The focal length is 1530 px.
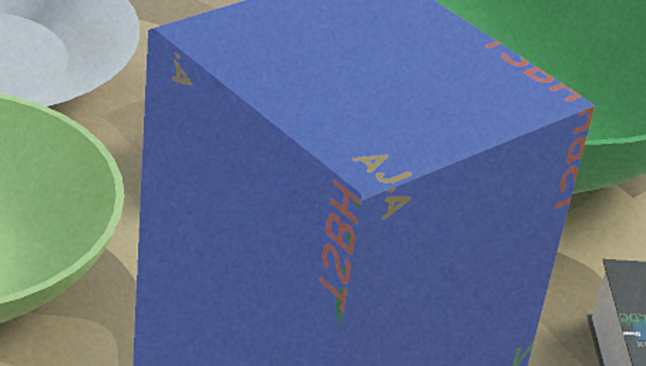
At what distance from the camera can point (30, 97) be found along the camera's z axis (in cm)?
67.5

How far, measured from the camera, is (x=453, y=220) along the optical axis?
321 mm

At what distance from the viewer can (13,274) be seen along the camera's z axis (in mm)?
578

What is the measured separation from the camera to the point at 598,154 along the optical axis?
59.8 centimetres

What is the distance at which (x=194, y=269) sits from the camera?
35.7cm

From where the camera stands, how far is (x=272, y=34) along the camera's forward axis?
1.122 ft

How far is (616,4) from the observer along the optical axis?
2.412 ft

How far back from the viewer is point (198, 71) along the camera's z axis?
0.328m

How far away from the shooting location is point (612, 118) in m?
0.708
